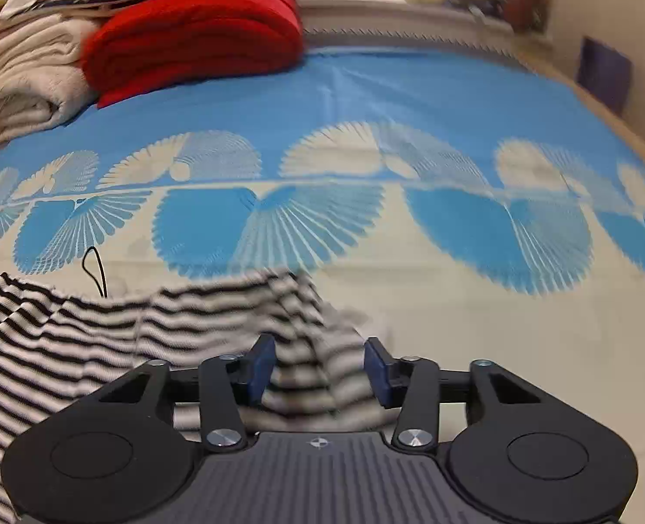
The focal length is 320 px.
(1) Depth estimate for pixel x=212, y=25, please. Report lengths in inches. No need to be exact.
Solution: roughly 21 inches
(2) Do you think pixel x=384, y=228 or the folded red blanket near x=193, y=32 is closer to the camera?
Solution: pixel x=384, y=228
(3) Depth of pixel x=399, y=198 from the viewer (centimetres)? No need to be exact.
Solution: roughly 35 centimetres
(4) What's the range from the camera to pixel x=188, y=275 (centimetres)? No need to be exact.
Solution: roughly 30 centimetres
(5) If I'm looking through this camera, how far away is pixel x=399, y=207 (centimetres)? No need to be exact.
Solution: roughly 34 centimetres
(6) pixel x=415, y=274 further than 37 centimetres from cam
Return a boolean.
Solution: false
